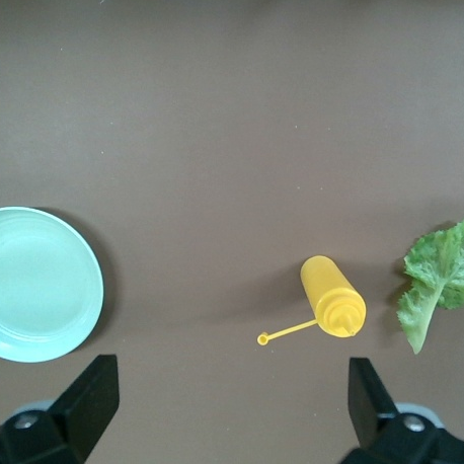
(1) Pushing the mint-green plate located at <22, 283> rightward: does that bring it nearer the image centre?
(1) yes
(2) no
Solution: 1
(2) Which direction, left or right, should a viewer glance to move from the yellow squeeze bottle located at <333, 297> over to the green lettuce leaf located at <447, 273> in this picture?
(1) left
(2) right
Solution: 2
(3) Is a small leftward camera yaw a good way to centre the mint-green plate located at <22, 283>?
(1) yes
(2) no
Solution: 1
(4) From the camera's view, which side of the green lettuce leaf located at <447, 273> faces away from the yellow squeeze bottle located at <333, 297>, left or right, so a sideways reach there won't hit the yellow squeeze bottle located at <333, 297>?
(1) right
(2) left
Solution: 1
